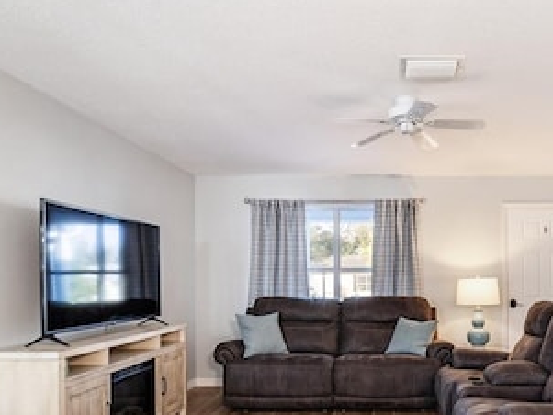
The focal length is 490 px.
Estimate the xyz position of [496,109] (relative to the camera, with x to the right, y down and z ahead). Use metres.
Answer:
(1.52, -0.68, 3.23)

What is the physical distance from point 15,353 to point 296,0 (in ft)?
7.62

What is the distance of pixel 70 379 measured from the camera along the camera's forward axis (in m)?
2.96

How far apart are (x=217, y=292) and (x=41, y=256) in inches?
108

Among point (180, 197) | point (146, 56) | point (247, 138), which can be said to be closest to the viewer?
point (146, 56)

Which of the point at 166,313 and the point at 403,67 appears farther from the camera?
the point at 166,313

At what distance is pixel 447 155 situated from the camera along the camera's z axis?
4495 mm

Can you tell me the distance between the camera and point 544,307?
3.46 meters

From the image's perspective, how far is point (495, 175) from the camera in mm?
5234

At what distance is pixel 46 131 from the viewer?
369 centimetres

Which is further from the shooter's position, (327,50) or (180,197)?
(180,197)

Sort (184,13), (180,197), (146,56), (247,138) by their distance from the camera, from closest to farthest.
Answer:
(184,13)
(146,56)
(247,138)
(180,197)

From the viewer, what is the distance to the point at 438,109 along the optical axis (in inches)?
130

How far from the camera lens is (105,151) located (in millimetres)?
4314

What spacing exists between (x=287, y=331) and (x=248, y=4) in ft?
11.4

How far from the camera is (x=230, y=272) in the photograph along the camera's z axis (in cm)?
581

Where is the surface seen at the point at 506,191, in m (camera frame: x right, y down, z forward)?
(2.65, -0.20, 5.27)

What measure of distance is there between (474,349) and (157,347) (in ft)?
8.57

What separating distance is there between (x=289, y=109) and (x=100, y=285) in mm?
1783

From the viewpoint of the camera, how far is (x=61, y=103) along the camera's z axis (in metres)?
3.85

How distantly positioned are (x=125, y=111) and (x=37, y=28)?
3.72 ft

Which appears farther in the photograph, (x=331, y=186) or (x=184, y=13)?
(x=331, y=186)

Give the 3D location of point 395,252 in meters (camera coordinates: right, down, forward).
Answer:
(1.35, 0.50, 5.31)
